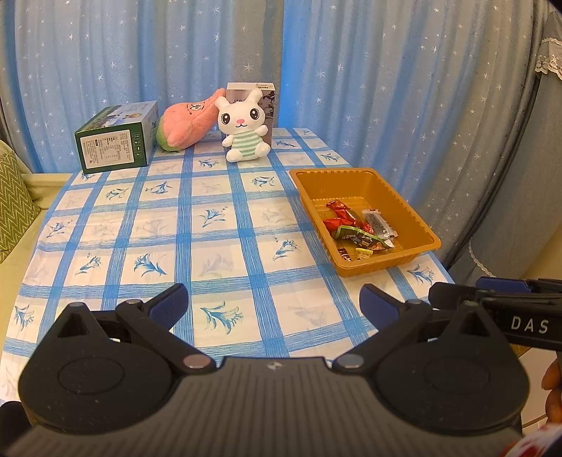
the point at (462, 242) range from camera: 1.239 m
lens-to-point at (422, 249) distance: 0.387 m
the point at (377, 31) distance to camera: 0.698 m
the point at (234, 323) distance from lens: 0.342 m
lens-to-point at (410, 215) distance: 0.469 m
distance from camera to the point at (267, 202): 0.565 m
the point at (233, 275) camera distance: 0.408 m
